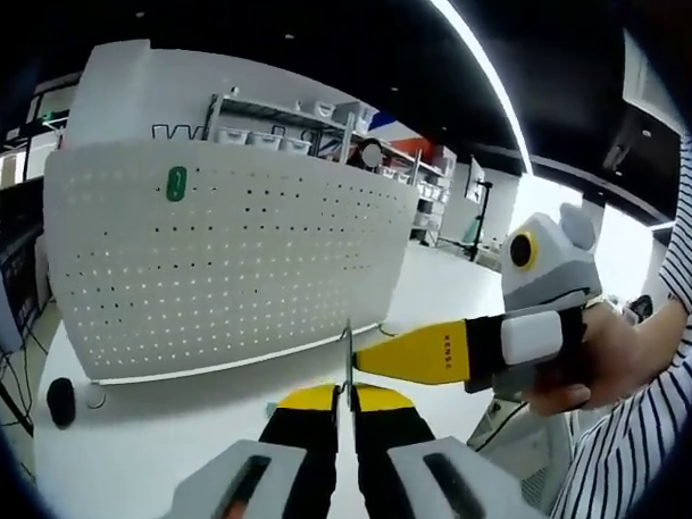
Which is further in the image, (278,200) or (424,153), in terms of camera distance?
(424,153)

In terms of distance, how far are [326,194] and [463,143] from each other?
16.935 feet

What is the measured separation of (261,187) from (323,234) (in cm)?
13.9

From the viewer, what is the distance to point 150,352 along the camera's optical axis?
0.265 metres

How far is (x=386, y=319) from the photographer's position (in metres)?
0.677

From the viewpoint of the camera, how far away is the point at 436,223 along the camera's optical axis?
4804 mm

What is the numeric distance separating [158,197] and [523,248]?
0.373m

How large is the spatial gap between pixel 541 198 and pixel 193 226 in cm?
597.9

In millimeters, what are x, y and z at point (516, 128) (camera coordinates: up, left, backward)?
(1936, -2477, -2457)

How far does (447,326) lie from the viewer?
89mm

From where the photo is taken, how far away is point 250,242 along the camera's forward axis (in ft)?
1.091

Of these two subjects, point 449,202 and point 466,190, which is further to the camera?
point 449,202

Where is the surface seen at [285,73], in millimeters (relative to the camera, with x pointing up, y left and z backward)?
(2351, 735, -2280)

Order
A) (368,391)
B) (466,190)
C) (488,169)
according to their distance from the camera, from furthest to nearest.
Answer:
(488,169), (466,190), (368,391)

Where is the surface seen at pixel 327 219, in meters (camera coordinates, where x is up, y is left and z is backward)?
(0.068, 0.031, -0.409)

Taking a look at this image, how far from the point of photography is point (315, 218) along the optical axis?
0.392m

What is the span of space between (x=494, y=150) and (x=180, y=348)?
18.211 feet

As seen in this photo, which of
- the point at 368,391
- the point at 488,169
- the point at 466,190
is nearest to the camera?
the point at 368,391

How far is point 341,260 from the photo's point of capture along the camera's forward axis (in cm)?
46.3

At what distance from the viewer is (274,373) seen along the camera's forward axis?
39.4 centimetres

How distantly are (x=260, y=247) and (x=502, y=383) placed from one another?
34.0cm

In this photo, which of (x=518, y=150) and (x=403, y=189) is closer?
(x=403, y=189)

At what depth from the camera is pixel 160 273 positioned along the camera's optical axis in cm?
25.5
